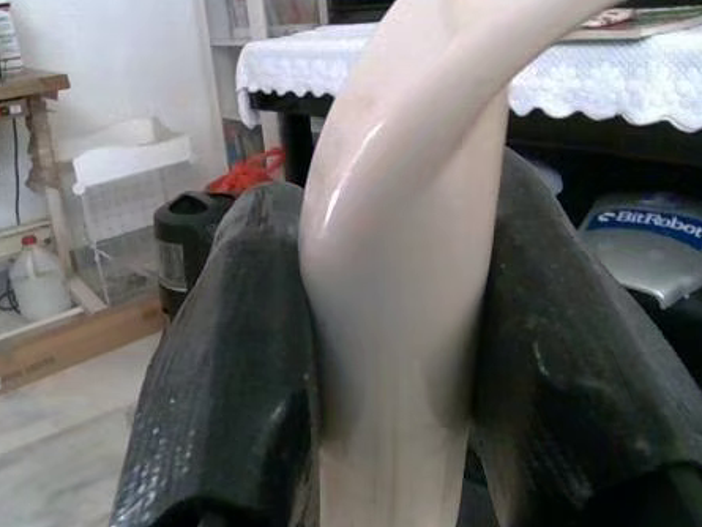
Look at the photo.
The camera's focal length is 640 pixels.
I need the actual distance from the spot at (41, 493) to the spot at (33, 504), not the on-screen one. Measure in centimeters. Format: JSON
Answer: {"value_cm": 2.5}
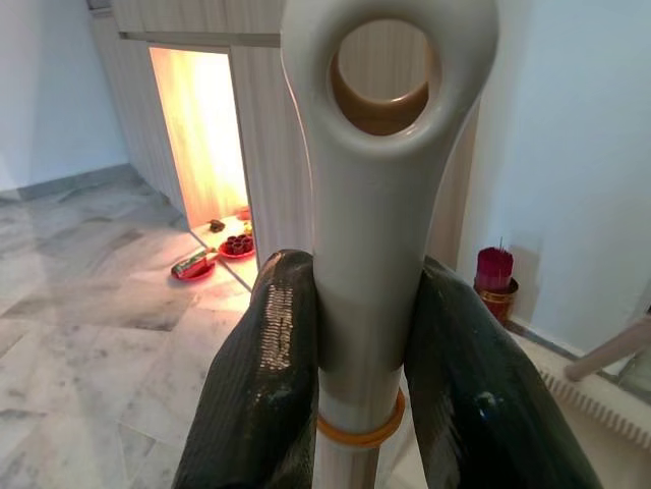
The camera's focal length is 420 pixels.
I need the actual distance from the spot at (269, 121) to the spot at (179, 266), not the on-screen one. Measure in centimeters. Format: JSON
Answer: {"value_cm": 74.5}
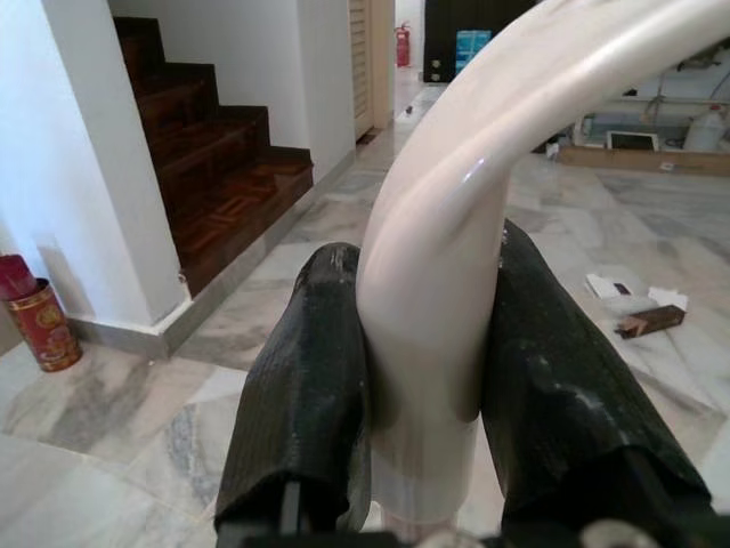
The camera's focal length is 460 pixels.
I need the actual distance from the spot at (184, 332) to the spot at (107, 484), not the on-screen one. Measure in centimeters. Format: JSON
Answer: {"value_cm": 41.1}
